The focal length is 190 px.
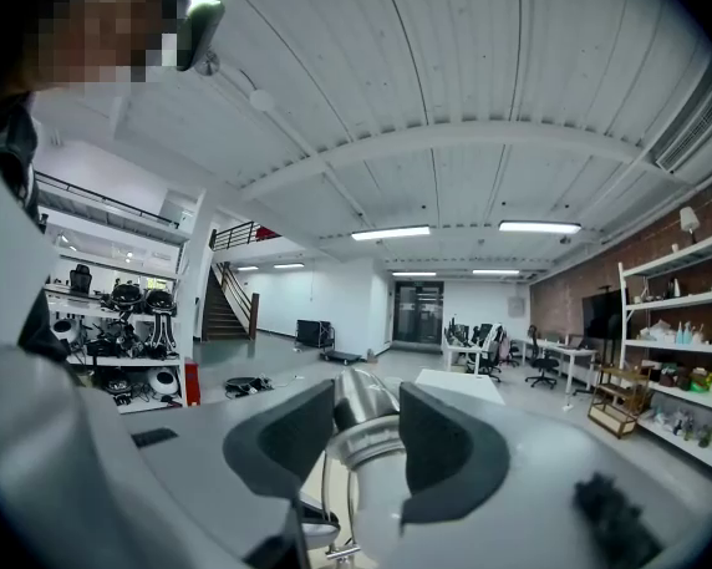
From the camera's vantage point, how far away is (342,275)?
17.184 feet

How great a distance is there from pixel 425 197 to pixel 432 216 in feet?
1.84

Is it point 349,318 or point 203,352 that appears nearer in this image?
point 203,352

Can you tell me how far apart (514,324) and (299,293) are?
673.7 centimetres

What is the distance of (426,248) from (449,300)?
6.763 feet

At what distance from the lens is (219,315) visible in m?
4.77

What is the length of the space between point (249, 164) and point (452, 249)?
4.36 meters

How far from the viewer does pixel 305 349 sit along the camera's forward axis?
4.54 m

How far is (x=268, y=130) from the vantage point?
1523mm

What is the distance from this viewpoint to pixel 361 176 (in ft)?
7.17

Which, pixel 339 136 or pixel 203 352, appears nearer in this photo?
pixel 339 136

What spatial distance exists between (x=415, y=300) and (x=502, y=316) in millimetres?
2807

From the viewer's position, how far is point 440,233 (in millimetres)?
3311

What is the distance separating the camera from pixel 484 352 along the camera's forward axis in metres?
3.16

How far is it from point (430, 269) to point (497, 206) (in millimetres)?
2949

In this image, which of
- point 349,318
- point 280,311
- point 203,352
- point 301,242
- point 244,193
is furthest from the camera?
point 280,311

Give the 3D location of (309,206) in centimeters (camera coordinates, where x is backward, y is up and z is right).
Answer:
(-300.7, 132.0, -79.2)

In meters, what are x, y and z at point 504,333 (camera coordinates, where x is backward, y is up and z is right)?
(-3.081, -0.973, 3.013)

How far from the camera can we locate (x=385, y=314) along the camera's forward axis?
5611mm

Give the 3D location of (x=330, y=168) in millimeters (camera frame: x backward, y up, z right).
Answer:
(-1831, 1237, -284)

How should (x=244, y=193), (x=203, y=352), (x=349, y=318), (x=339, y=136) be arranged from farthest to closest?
(x=349, y=318)
(x=203, y=352)
(x=244, y=193)
(x=339, y=136)

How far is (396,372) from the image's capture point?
12.663ft
